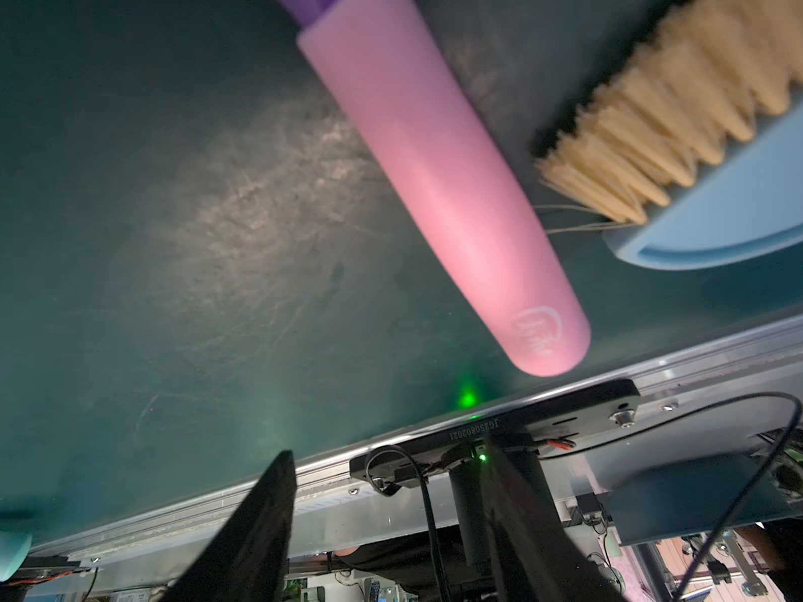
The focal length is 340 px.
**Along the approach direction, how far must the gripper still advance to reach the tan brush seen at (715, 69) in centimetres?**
1.6 centimeters

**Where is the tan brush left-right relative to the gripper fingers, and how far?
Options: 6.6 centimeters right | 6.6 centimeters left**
6.6 centimeters right

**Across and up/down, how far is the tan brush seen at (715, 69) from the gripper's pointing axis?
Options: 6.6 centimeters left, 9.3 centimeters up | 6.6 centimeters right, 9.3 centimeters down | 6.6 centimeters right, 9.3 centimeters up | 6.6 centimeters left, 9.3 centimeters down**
6.6 centimeters right, 9.3 centimeters up

